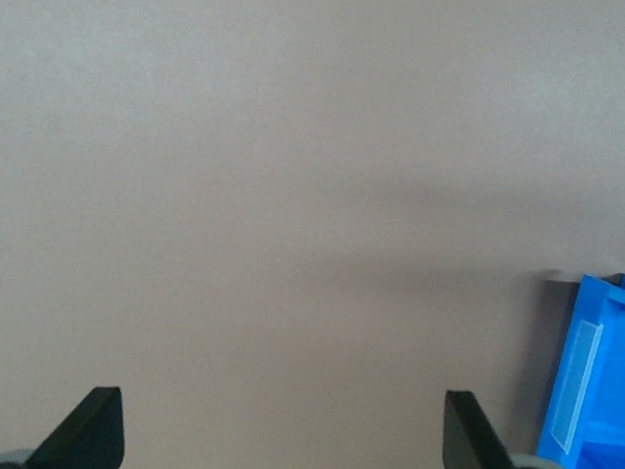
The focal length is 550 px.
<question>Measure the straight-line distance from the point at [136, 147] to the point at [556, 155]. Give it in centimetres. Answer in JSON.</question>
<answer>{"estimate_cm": 47.3}</answer>
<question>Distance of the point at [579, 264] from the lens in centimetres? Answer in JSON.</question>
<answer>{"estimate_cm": 64.1}</answer>
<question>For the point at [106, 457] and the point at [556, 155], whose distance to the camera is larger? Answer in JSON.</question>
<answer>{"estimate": "point at [556, 155]"}</answer>
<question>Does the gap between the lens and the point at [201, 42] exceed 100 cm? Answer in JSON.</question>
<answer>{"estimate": false}</answer>
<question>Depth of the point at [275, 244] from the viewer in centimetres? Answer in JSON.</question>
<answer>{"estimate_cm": 62.8}</answer>
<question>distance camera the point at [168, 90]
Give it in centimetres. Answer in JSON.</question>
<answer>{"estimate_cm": 59.0}</answer>
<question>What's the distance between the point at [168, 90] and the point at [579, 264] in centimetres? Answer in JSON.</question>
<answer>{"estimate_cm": 51.1}</answer>
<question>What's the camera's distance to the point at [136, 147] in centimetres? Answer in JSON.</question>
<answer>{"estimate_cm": 60.2}</answer>
